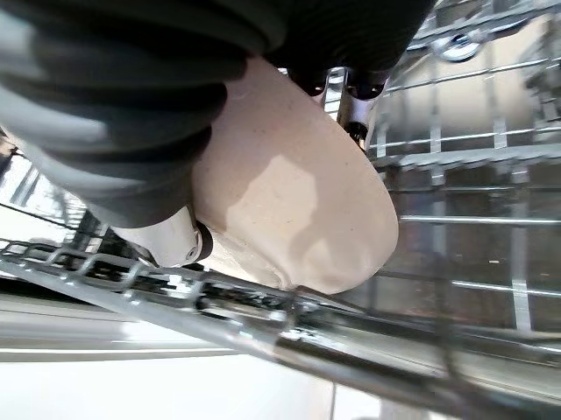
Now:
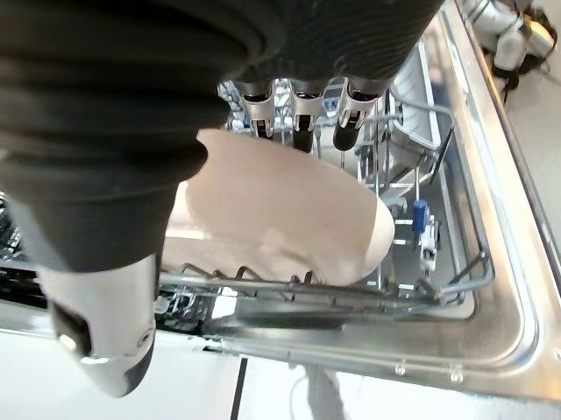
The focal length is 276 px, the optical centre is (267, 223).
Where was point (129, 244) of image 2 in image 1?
on the gripper
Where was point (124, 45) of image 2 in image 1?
on the gripper
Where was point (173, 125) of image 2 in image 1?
on the gripper
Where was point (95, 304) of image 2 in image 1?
moved
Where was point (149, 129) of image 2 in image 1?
on the gripper
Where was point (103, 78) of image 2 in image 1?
on the gripper
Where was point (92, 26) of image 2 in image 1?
on the gripper
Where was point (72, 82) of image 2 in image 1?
on the gripper
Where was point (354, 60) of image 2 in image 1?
on the gripper
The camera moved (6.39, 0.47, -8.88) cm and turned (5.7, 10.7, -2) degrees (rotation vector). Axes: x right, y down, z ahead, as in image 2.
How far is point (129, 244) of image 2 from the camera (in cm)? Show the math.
Same point in image 1: it moves with the camera, so can't triangulate
Depth by eye ≈ 7.3 cm
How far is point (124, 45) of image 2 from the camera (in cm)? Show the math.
Same point in image 1: it moves with the camera, so can't triangulate
Depth by eye ≈ 4.3 cm
